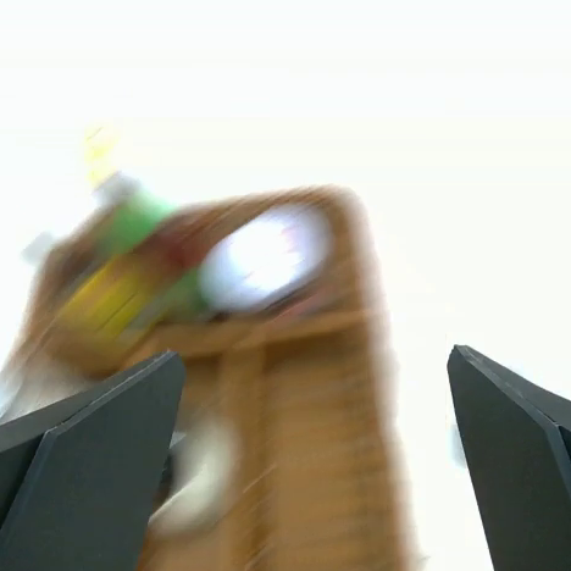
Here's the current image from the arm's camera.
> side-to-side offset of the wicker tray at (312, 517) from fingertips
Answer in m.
0.007 meters to the left.
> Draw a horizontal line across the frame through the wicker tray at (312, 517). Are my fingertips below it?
No.
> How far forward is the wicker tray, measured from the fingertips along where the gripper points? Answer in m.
About 0.015 meters.
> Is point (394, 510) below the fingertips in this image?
Yes.
